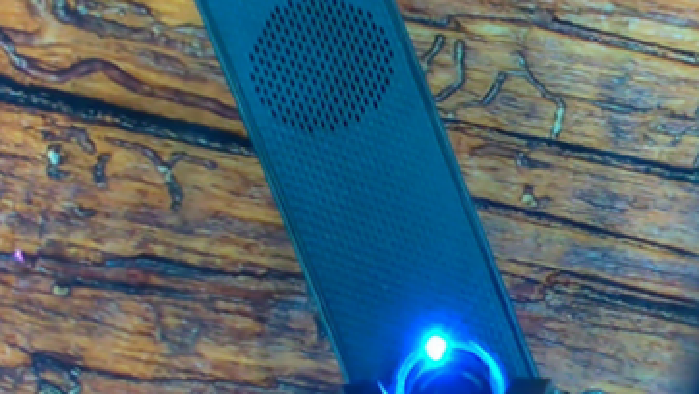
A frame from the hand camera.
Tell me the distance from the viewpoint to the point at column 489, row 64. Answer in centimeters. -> It's roughly 33.0 cm from the lens.
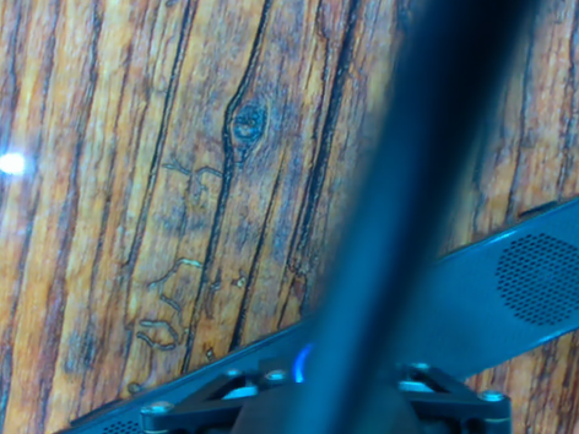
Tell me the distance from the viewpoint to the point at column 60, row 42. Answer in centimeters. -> It's roughly 35.0 cm from the lens.
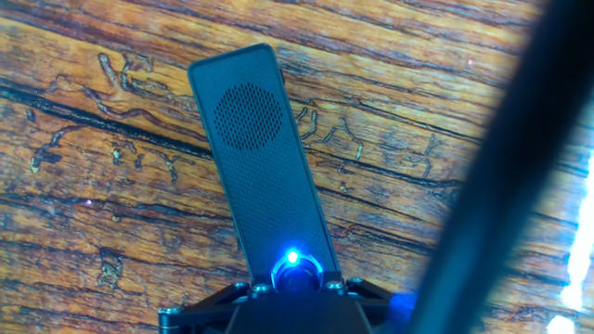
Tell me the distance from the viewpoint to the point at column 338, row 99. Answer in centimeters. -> It's roughly 33.6 cm from the lens.
